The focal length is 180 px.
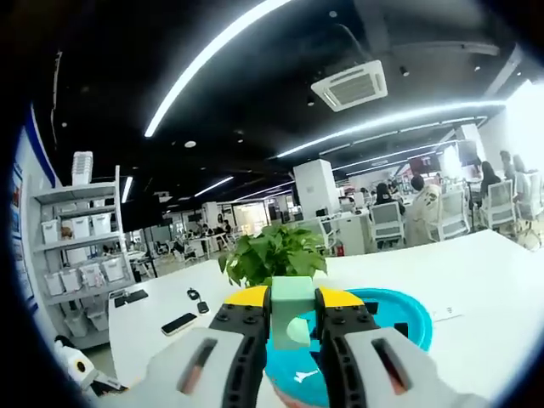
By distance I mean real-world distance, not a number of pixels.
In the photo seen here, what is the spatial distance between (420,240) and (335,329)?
262.8 centimetres

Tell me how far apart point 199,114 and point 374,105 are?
9.832ft

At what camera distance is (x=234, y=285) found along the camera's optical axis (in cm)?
89.8

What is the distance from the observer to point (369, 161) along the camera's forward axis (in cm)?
536.1

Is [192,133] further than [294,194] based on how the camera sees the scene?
No

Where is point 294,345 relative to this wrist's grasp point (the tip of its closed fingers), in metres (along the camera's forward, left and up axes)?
(-0.020, 0.005, -0.050)

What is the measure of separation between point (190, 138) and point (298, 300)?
10.947ft

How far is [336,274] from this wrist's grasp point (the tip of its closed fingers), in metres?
0.733

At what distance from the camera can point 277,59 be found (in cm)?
148.2

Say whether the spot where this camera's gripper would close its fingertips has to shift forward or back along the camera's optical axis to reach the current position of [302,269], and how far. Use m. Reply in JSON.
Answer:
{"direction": "forward", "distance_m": 0.358}

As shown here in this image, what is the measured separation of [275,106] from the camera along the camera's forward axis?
2.426m

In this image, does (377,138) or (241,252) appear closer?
(241,252)

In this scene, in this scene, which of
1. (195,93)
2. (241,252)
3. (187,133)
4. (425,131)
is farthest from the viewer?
(425,131)

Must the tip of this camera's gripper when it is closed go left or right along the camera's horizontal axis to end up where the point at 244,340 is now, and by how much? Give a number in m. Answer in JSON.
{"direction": "left", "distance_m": 0.027}

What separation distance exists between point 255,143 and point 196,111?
62.03 inches

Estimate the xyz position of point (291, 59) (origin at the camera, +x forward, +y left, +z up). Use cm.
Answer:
(152.0, -4.8, 169.0)

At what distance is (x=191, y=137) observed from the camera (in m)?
2.651

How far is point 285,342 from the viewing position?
0.107m

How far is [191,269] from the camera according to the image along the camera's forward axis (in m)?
1.407

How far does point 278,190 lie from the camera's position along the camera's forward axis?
5430 millimetres

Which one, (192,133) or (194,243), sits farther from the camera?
(194,243)

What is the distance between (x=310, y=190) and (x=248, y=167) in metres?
1.837

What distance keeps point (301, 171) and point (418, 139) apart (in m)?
4.251

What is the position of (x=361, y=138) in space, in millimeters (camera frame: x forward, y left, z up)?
(4396, -2071, 1918)

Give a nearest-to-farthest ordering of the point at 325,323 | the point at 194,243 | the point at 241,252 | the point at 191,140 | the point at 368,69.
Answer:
the point at 325,323, the point at 241,252, the point at 368,69, the point at 191,140, the point at 194,243

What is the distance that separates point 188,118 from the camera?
7.017 feet

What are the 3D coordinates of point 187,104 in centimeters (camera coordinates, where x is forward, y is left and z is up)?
(185.0, 134.8, 139.9)
